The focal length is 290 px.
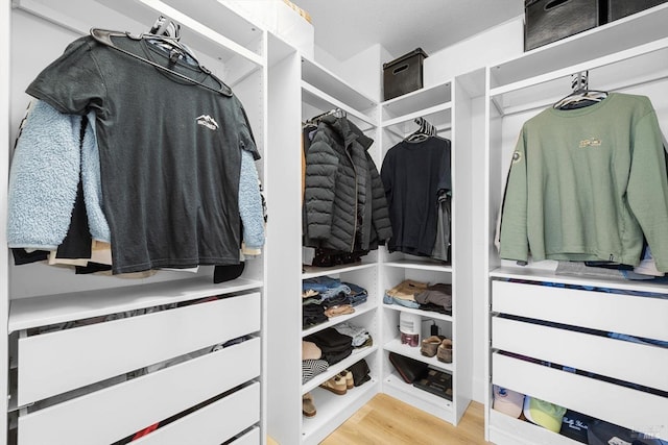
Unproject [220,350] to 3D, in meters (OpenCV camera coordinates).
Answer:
(-0.43, 0.49, 1.10)

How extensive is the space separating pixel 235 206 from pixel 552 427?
6.03ft

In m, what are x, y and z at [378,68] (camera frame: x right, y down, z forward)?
(0.33, -1.14, 2.15)

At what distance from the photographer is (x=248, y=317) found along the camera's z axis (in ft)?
3.93

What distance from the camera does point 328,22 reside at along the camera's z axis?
1964 millimetres

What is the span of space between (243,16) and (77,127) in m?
0.81

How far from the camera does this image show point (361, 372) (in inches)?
77.1

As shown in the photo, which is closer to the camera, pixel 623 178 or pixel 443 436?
pixel 623 178

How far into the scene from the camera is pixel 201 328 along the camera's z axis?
1.05 meters

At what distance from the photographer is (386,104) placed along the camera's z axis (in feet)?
6.70

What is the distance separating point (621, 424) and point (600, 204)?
927mm

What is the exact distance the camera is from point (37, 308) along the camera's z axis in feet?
2.72

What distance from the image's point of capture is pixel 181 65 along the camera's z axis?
1055mm

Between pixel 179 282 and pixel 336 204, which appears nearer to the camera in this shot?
pixel 179 282

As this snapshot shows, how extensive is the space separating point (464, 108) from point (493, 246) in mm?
878

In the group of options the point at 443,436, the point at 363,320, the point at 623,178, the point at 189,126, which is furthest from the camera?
the point at 363,320

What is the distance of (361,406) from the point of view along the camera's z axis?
1844mm

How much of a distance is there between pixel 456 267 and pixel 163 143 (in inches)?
62.1

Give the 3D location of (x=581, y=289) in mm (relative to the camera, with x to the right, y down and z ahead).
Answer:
(1138, 307, 1337)

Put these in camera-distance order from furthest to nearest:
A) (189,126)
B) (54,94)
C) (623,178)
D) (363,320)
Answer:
(363,320) → (623,178) → (189,126) → (54,94)

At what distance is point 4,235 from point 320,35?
209cm

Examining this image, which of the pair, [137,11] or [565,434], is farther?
[565,434]

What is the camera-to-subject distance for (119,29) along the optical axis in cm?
119
